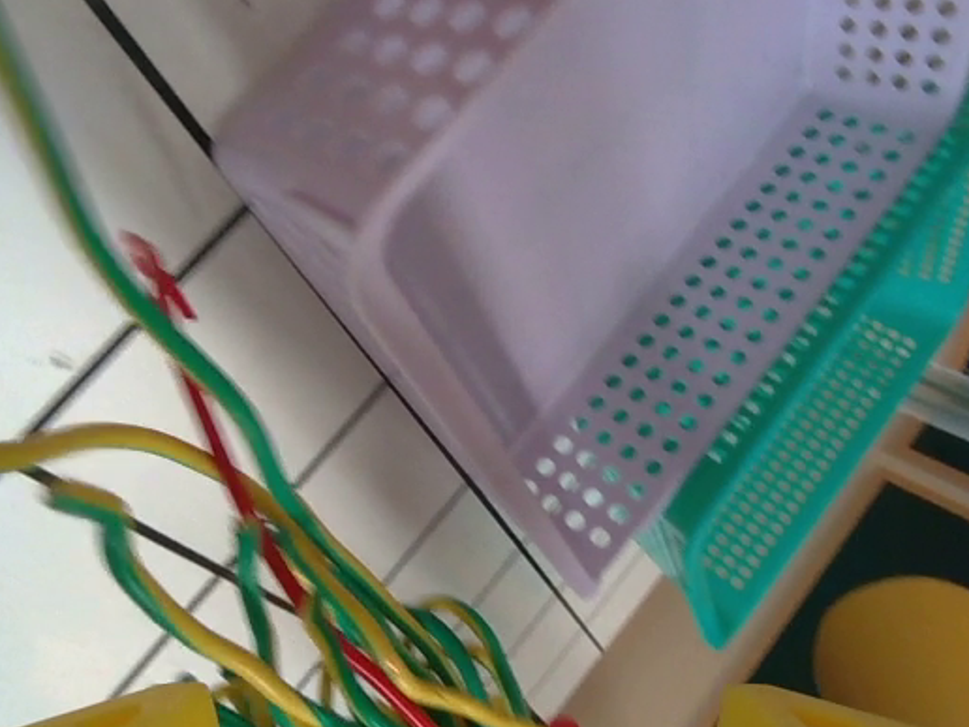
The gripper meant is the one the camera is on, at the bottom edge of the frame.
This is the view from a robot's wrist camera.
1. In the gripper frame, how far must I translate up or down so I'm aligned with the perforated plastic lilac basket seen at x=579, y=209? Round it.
Up: 0.02 m
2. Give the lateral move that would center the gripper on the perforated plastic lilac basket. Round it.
Right: 0.05 m
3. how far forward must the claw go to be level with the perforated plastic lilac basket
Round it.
0.28 m
